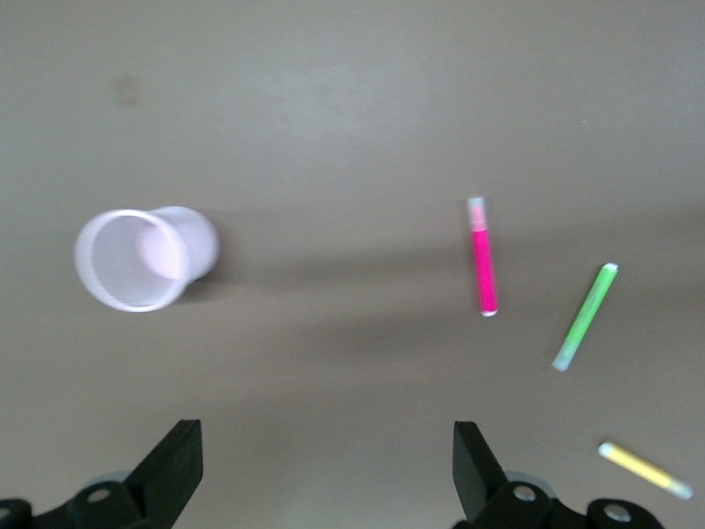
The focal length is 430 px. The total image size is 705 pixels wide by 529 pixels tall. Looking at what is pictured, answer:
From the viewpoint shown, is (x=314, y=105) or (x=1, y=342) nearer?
(x=314, y=105)

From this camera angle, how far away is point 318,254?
0.465m

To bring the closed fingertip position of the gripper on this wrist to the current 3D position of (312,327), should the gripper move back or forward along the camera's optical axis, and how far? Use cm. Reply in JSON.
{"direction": "forward", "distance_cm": 32.0}

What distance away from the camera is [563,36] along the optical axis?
16.38 inches

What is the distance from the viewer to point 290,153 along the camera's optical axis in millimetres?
440

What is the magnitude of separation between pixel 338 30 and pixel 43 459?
603mm

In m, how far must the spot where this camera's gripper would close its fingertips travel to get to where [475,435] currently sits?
0.057

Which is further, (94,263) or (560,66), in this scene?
(560,66)

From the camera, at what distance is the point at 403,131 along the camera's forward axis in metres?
0.436

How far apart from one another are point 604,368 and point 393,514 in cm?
31.6

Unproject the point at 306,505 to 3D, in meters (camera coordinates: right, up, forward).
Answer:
(-0.063, -0.300, 0.539)

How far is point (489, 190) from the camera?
0.450 metres

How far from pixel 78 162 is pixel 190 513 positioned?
17.38 inches

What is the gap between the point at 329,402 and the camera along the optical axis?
1.661 feet

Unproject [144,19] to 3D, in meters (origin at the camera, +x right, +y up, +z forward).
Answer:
(-0.205, 0.242, 0.410)

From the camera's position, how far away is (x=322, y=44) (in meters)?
0.417

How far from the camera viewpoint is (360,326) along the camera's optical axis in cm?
48.4

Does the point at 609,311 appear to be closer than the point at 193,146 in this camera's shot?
No

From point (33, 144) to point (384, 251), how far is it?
0.381m

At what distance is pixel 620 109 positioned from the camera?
43.2cm

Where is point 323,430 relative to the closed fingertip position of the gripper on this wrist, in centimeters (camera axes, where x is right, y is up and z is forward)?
(-2.9, -13.2, 35.1)

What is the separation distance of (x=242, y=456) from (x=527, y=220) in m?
0.434

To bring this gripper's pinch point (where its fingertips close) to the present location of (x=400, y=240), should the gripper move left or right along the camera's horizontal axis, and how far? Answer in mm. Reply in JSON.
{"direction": "right", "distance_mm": 58}

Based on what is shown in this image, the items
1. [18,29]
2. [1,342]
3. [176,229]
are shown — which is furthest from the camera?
[1,342]

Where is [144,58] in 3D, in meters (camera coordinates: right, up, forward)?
(-0.209, 0.208, 0.418)

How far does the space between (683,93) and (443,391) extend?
403 mm

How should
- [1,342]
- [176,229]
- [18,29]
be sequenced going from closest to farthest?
[176,229] → [18,29] → [1,342]
